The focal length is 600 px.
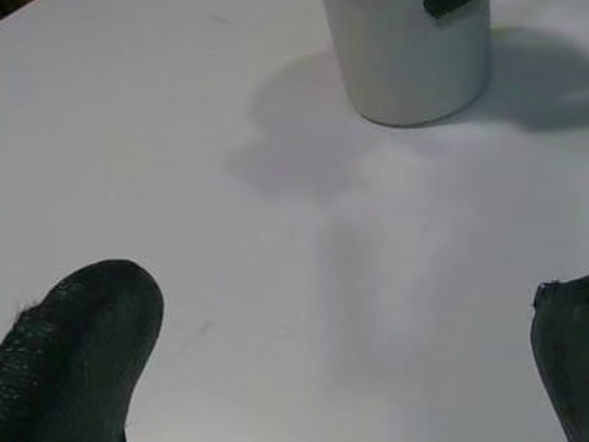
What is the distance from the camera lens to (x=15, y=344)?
0.231 feet

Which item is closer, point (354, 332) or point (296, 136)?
point (354, 332)

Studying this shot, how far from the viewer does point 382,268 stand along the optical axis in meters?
0.24

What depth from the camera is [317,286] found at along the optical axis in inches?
9.72

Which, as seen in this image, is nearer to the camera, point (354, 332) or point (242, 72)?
point (354, 332)

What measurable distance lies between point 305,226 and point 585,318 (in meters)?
0.19

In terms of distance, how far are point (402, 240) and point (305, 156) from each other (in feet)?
0.27

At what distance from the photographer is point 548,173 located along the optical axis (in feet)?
0.84

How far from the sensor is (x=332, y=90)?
0.34 metres

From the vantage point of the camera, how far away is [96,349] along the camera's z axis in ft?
0.24

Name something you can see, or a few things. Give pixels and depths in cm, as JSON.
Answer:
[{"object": "pale grey cup", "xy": [404, 25], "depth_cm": 26.2}]

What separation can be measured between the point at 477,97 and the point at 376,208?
3.39 inches

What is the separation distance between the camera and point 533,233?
235 mm

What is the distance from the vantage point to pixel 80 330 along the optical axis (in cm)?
7.2

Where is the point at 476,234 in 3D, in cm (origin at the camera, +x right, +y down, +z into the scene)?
(7.4, 0.6, 24.3)

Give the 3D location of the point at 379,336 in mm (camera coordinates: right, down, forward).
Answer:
(32, 43, 222)

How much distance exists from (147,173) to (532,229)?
20.5 cm

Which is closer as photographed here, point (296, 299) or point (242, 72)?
point (296, 299)
